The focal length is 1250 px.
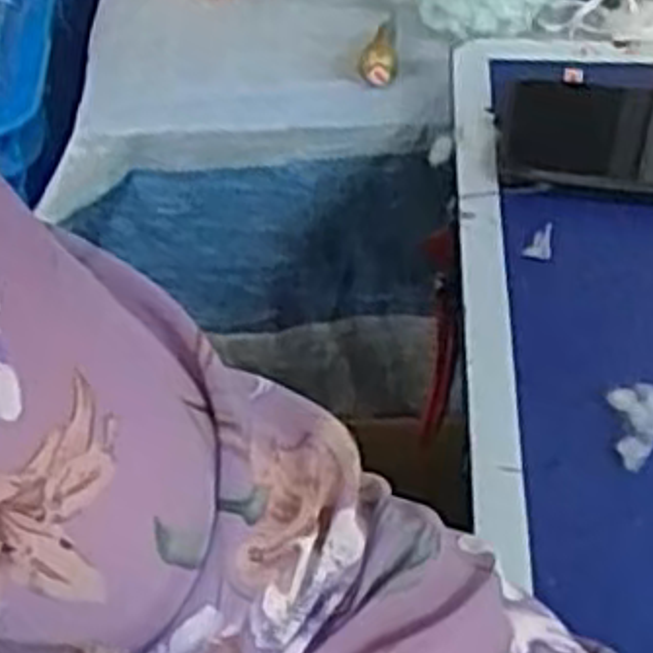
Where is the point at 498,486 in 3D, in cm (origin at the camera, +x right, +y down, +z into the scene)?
(6.5, 6.0, 46.7)

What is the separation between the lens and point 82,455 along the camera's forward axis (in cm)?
29.2

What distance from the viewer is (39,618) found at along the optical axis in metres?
0.316

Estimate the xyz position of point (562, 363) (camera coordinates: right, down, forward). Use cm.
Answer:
(9.4, 1.5, 49.1)

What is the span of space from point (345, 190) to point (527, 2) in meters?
0.145

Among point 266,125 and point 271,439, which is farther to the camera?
point 266,125

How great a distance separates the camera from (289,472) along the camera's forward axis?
360 millimetres

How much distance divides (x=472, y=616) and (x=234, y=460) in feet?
0.268

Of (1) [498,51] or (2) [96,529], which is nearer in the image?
(2) [96,529]

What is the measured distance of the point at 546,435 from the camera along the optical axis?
1.547 ft

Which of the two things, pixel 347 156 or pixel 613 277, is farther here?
pixel 347 156

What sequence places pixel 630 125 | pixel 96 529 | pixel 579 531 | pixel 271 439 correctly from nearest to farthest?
pixel 96 529
pixel 271 439
pixel 579 531
pixel 630 125

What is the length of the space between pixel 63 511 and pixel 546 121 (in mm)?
376

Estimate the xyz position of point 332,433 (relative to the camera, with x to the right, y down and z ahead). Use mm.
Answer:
(2, 32, 375)

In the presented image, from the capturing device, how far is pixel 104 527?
0.302m

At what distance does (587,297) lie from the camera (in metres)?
0.522

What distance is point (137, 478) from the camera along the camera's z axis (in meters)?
0.310

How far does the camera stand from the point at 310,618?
349 mm

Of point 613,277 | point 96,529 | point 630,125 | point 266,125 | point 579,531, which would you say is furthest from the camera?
point 266,125

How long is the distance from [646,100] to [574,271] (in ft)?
0.408

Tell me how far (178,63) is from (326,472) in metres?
0.386

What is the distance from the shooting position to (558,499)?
17.98 inches

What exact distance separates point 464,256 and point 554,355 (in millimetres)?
69
